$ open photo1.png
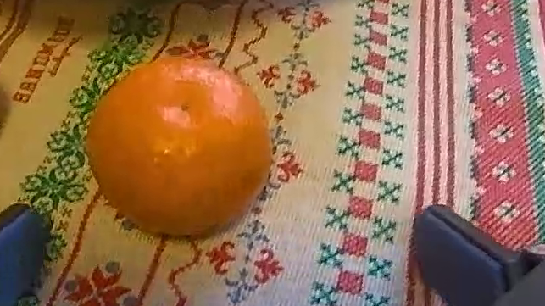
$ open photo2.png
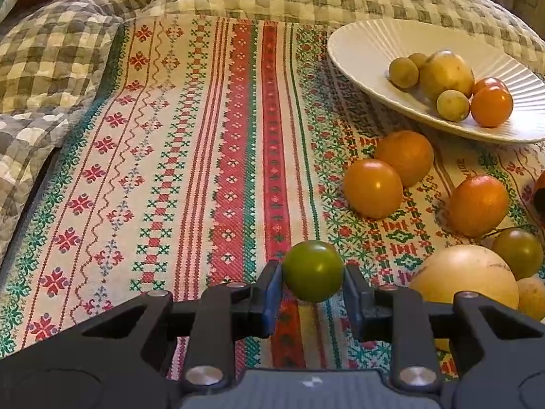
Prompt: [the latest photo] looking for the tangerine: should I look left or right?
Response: right

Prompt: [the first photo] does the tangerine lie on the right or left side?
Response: left

